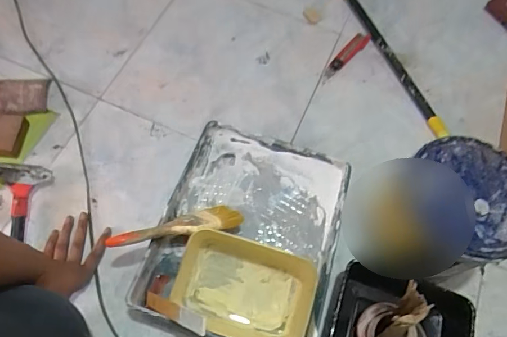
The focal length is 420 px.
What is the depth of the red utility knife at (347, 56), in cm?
92.1
